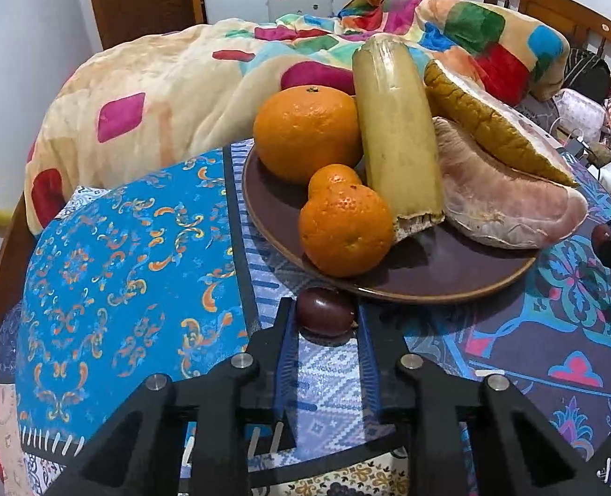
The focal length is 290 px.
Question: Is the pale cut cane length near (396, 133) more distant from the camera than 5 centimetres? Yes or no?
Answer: yes

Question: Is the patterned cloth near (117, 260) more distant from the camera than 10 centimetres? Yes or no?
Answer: yes

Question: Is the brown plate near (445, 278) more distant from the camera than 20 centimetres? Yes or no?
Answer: no

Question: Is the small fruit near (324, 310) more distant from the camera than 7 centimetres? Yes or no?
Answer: yes

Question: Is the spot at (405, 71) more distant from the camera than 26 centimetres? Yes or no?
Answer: no

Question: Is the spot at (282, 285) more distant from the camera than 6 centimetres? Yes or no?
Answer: yes

